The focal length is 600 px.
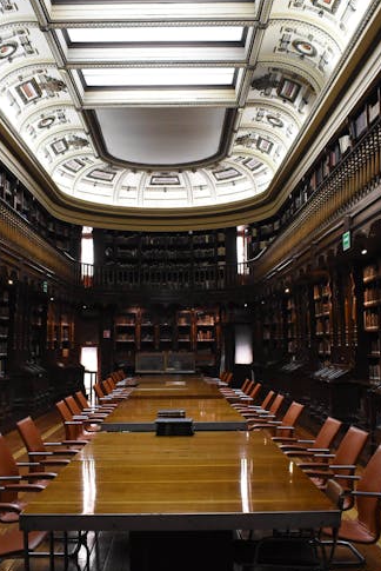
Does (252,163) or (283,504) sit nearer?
(283,504)

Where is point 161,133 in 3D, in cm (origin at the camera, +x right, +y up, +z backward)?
(-74, 385, -1518)

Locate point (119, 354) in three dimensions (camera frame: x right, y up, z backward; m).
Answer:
(-2.21, -2.16, -18.45)

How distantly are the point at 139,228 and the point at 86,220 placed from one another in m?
1.83

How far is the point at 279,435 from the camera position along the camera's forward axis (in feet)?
18.2

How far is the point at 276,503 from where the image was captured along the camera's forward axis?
7.81ft

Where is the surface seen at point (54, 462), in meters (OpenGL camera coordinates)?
(-0.92, -1.20, -4.01)

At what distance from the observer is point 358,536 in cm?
301

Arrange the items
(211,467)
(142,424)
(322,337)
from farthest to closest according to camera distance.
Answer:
(322,337) > (142,424) > (211,467)

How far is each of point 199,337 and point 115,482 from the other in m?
16.0

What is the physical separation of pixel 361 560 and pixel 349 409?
17.5 feet

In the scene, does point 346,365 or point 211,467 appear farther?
point 346,365

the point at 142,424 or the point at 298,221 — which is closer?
the point at 142,424

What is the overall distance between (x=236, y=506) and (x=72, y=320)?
50.1 feet

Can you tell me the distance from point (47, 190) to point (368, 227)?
35.4ft

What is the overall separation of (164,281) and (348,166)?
11.4 metres

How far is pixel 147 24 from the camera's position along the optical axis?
9380mm

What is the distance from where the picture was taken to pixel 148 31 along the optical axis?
10.2 metres

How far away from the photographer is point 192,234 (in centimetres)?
1956

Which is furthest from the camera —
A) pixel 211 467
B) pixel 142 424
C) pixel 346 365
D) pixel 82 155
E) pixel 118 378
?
pixel 82 155

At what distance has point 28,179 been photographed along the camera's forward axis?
1421cm

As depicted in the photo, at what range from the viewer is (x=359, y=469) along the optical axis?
678 centimetres

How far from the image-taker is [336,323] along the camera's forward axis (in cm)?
969
